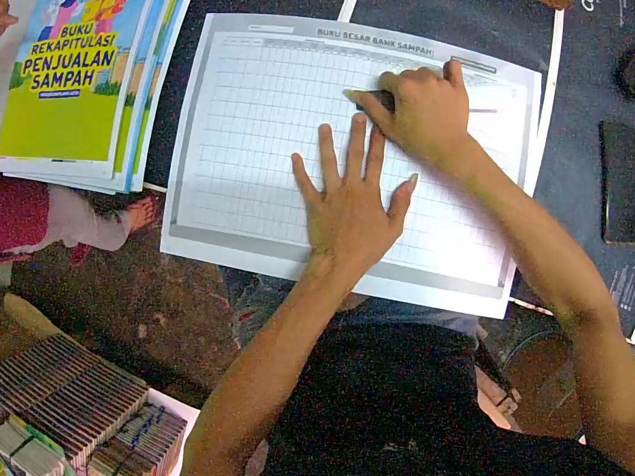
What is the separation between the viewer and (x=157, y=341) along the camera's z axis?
4.405ft

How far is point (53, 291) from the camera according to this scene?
1.274 metres

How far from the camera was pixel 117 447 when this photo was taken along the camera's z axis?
901 millimetres

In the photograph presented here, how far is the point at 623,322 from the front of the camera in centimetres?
40.8

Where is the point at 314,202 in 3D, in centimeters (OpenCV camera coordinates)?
(-0.3, -4.0, 41.4)

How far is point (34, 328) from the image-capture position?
1.187m

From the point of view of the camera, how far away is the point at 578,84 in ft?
1.255

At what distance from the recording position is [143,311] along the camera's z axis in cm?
134.4

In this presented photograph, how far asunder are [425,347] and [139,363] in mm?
1273

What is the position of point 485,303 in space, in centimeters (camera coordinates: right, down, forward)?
(20.8, 8.0, 41.7)

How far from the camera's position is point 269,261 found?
43.7 cm

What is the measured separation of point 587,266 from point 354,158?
286 millimetres

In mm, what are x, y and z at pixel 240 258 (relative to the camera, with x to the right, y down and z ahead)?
(-92, 24, 436)

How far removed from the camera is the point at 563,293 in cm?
32.3
